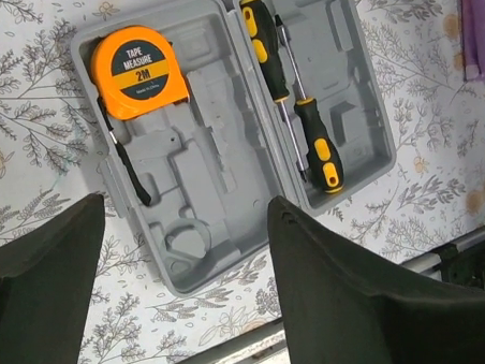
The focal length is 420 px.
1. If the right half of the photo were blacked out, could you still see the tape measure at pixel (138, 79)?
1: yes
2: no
1
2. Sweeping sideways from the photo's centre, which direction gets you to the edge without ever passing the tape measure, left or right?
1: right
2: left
1
